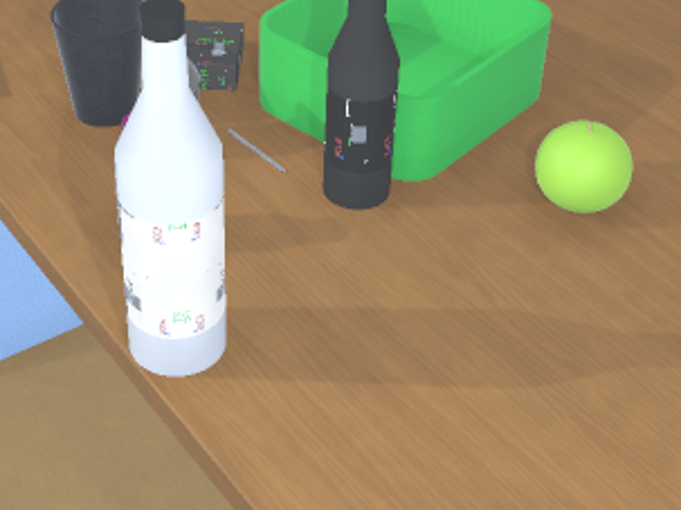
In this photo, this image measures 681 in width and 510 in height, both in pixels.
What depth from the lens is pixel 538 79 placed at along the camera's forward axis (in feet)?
4.296

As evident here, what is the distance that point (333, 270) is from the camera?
1128 mm

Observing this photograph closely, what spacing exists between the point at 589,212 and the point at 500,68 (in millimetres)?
158

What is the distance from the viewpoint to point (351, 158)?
1153 mm

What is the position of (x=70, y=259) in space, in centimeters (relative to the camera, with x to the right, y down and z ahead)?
(-22.6, 0.4, 112.4)

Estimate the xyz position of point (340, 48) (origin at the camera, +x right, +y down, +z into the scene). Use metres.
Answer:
(0.000, -0.169, 1.100)

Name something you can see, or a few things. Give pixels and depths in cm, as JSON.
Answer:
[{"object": "cup", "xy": [100, 59], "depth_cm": 120.7}, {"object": "box", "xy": [214, 52], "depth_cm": 131.9}]

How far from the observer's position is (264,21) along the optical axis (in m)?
1.256

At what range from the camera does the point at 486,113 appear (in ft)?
4.117

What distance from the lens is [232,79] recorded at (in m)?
1.314

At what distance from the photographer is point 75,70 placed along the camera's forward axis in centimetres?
122.3

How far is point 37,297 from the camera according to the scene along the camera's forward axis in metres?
1.932
